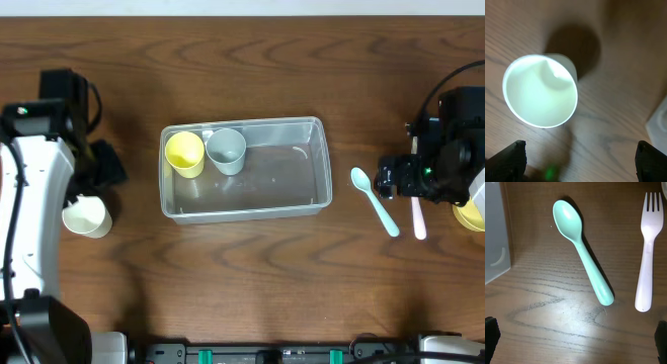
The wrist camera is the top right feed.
find the forward offset of the white cup located at (540, 91) from the fingertips along the gripper's pointing direction
Answer in m. Answer: Counting only the direction the gripper points, the white cup located at (540, 91) is ahead of the jaw tips by 0.135m.
Estimate the left/right move needed to align the gripper with the white cup located at (540, 91). Answer in m. Answer: The horizontal offset in the image from the tool tip to the white cup located at (540, 91) is 0.052m left.
